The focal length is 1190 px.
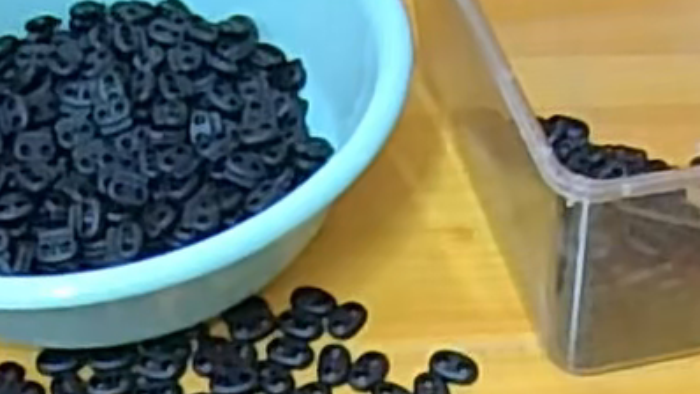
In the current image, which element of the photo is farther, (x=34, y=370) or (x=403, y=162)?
(x=403, y=162)

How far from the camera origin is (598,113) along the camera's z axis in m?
0.647

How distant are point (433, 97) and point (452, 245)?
105 mm

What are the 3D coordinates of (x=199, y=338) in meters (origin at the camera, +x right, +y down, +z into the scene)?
(-0.068, 0.064, 0.546)

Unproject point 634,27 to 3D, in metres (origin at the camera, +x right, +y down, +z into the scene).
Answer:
(0.166, -0.099, 0.693)

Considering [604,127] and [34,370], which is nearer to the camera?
[34,370]

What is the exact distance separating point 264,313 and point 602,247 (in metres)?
0.159

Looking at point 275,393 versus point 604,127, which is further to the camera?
point 604,127

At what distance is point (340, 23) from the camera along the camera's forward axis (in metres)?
0.575

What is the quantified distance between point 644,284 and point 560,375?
0.069 m

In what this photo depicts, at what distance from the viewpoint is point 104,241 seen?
563 mm

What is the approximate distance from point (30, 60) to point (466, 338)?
27.0cm

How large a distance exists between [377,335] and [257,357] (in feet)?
0.181

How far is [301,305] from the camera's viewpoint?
555mm

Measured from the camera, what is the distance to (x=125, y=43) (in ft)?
2.061

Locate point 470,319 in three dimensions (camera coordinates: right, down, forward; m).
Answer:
(0.055, 0.056, 0.552)

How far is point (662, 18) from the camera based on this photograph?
0.695 m

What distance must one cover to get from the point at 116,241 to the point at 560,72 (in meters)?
0.266

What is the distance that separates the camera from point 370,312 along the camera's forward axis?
1.819 ft

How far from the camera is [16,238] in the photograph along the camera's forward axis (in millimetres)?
565

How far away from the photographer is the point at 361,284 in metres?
0.565
